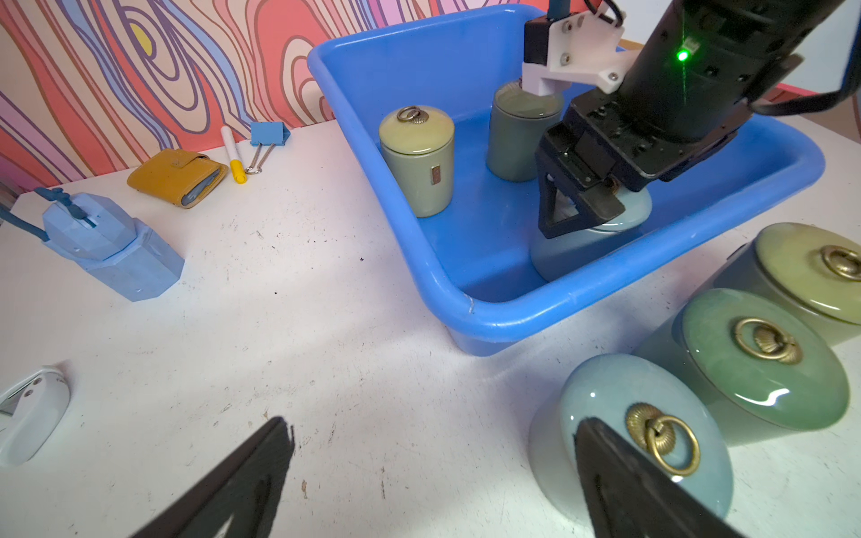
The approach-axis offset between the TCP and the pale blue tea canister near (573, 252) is 16.1 cm.
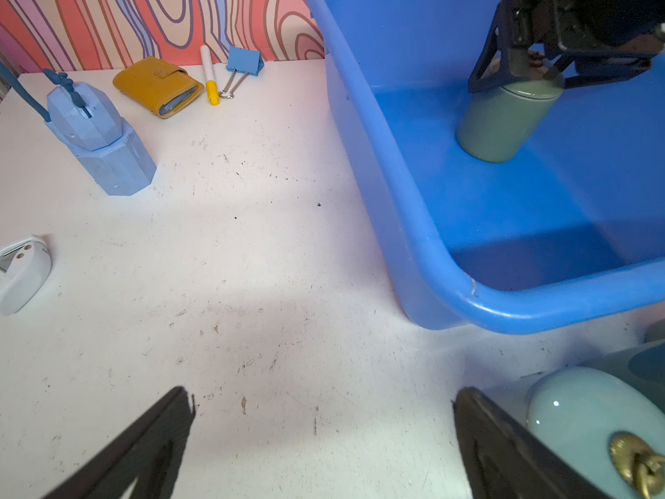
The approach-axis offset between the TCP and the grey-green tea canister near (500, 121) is 27.3 cm.
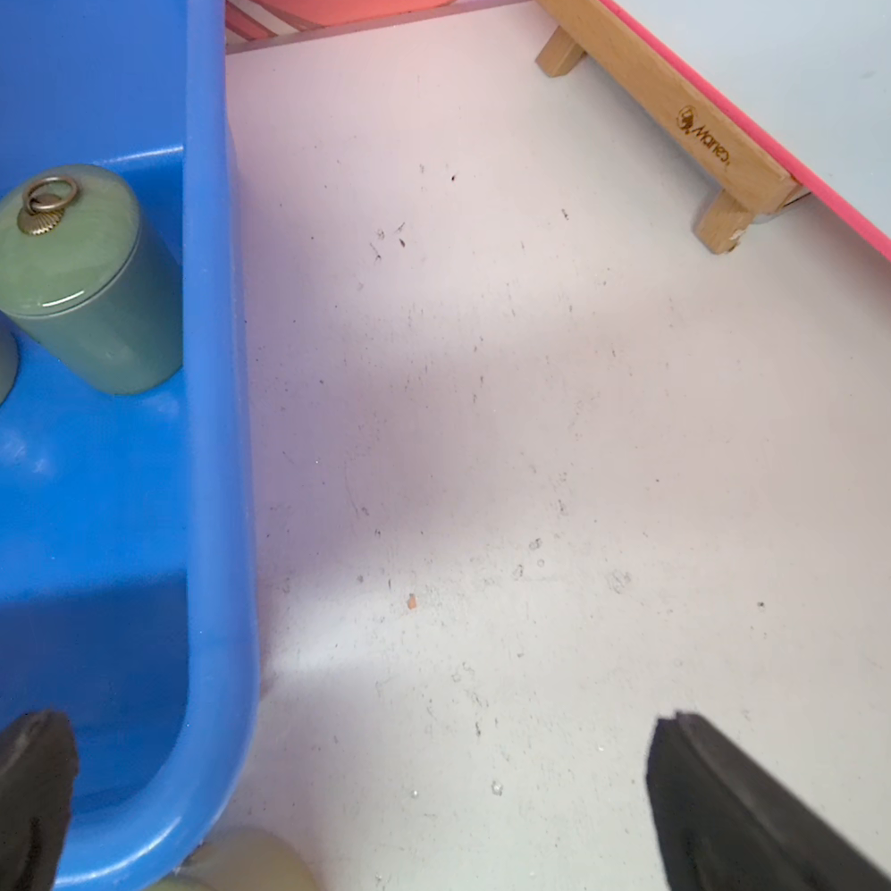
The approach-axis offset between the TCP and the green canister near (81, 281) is 20.3 cm.
